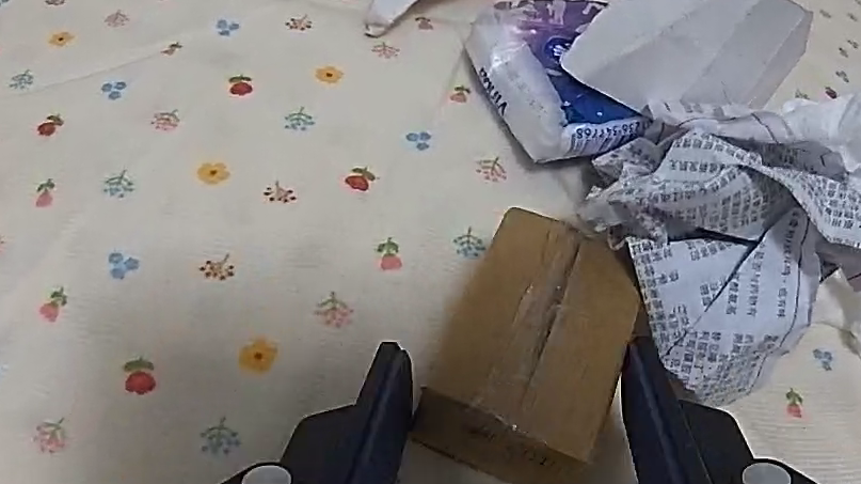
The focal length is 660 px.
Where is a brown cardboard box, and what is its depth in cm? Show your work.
Position in the image: (529, 359)
Edge pixels: (451, 317), (616, 382)
Apparent size = √((616 − 451)² + (382 − 317)²) = 177 px
Actual size ≈ 3.2 cm
Depth = focal length × actual size ÷ apparent size = 660 × 3.2 ÷ 177 = 11.9 cm
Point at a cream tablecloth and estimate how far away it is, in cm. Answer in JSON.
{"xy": [86, 172], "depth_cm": 13.8}
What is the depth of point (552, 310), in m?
0.12
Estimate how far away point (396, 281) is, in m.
0.14
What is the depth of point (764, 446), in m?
0.14
